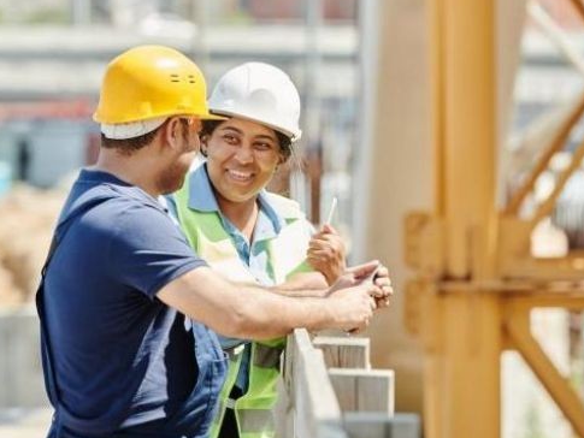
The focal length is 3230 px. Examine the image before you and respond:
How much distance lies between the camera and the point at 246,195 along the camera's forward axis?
8.97m

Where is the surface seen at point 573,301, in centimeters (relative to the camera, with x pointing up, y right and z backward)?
(-43, 148, -1696)

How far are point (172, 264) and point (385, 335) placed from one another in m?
27.0

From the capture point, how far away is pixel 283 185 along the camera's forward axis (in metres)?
10.2

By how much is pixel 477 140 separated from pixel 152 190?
915 centimetres

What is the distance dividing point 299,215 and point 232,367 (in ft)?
2.47

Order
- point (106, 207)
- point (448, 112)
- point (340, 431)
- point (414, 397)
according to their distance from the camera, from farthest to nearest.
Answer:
point (414, 397) → point (448, 112) → point (106, 207) → point (340, 431)

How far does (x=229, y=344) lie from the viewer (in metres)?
8.61

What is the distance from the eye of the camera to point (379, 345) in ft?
113

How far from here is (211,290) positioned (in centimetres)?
742

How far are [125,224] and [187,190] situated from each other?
1.64 metres

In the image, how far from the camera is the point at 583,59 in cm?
3889

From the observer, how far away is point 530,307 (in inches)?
661

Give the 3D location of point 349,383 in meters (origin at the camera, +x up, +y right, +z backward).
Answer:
(-0.37, 0.13, -7.30)

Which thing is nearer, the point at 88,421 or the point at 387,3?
the point at 88,421

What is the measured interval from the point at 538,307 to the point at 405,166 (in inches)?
692

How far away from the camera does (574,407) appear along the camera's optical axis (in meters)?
16.3

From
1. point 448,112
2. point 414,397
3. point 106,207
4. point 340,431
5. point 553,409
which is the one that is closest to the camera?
point 340,431

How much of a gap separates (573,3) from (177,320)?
12.3m

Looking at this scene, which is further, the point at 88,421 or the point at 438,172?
the point at 438,172

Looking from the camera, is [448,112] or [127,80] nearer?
[127,80]

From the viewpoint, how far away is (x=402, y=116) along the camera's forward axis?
34097mm

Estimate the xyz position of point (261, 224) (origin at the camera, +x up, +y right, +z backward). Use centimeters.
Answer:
(-2, -8, -908)
